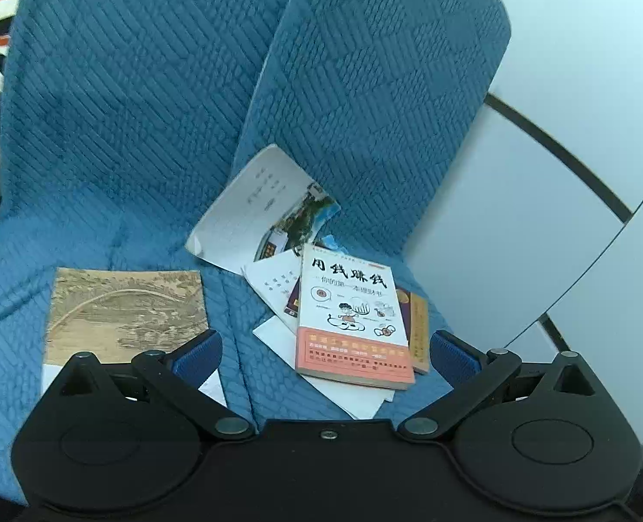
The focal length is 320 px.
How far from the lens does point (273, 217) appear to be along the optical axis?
493 mm

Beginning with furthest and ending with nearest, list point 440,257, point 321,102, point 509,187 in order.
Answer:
point 440,257 → point 509,187 → point 321,102

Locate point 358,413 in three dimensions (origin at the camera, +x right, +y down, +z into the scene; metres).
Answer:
(0.043, 0.180, 0.351)

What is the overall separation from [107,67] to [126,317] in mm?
321

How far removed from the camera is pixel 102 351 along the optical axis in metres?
0.274

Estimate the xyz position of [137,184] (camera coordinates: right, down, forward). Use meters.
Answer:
(-0.285, -0.118, 0.431)

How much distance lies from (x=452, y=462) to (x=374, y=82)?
494 mm

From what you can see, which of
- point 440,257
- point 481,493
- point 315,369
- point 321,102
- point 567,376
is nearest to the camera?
point 481,493

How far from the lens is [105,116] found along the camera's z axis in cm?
34.2

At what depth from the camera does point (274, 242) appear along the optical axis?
48.4cm

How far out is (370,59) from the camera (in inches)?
16.01

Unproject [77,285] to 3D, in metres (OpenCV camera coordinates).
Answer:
(-0.289, 0.029, 0.302)

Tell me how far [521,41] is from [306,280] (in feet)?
1.976

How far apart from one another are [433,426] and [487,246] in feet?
2.092

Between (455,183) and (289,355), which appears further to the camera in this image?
(455,183)

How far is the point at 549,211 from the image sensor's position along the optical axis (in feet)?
1.615

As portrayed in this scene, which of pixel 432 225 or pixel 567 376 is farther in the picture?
pixel 432 225

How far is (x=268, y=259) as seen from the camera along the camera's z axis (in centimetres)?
46.0

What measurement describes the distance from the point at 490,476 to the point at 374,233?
22.76 inches

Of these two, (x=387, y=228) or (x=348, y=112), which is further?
(x=387, y=228)

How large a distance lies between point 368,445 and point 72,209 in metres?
0.491

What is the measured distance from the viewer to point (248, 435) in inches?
2.25

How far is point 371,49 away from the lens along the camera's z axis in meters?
0.395
